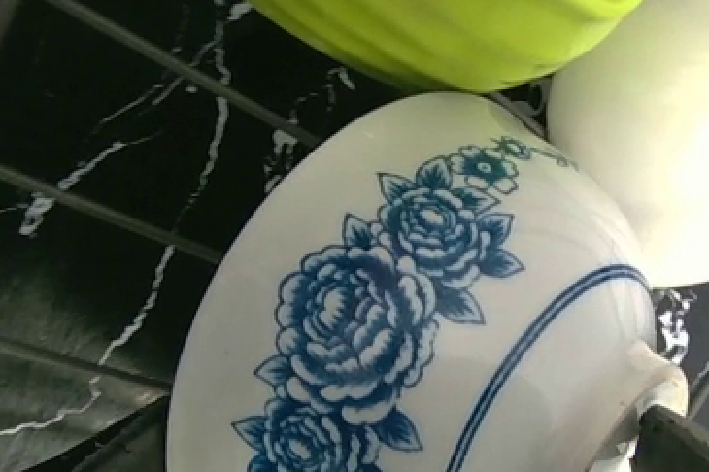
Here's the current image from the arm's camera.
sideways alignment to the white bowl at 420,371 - 0.2 centimetres to the right
